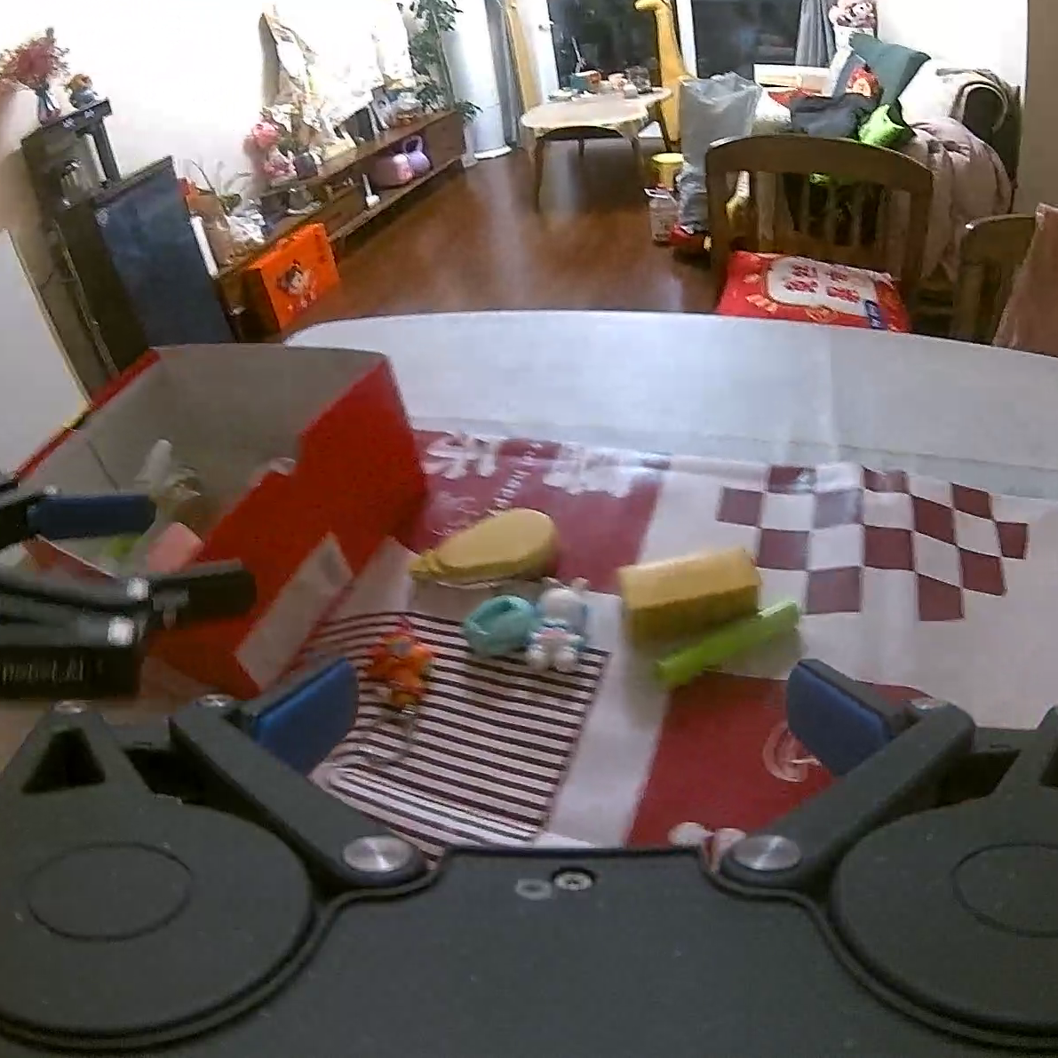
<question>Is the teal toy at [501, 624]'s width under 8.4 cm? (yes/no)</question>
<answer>yes</answer>
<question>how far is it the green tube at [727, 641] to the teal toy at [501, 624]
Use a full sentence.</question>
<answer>Between the green tube and the teal toy at [501, 624], the distance is 11.7 cm.</answer>
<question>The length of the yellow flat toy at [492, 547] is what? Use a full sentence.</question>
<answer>From one end to the other, the yellow flat toy at [492, 547] is roughly 8.7 cm.</answer>
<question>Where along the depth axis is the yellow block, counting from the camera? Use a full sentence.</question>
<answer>The camera is separated from the yellow block by 33.4 cm.</answer>
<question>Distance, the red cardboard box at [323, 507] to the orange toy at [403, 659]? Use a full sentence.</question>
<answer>The vector from the red cardboard box to the orange toy at [403, 659] has a length of 10.1 cm.</answer>
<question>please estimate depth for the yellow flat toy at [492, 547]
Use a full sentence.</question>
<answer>In camera coordinates, the yellow flat toy at [492, 547] has a depth of 38.9 cm.</answer>
